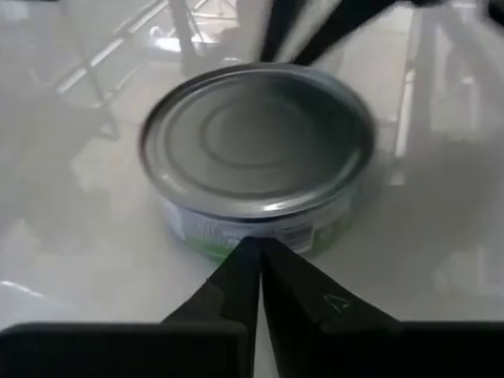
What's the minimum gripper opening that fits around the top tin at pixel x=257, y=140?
79 mm
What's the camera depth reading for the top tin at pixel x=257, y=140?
117 mm
